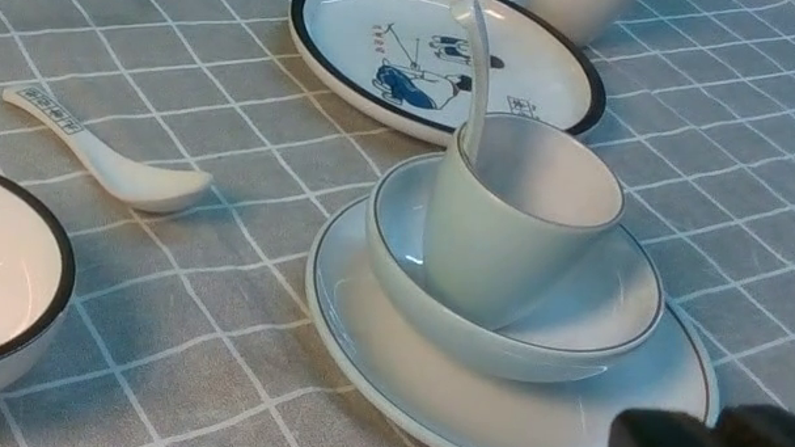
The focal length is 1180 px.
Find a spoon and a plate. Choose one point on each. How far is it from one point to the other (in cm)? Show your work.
Spoon: pixel (153, 189), depth ≈ 53.4 cm
Plate: pixel (375, 32), depth ≈ 72.5 cm
Gap across the image ≈ 15.6 cm
Depth gap = 72.5 − 53.4 = 19.1 cm
Distance = √(gap across the image² + depth gap²) = √(15.6² + 19.1²) = 24.7 cm
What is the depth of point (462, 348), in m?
0.468
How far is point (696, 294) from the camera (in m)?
0.599
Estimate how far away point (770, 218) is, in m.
0.675
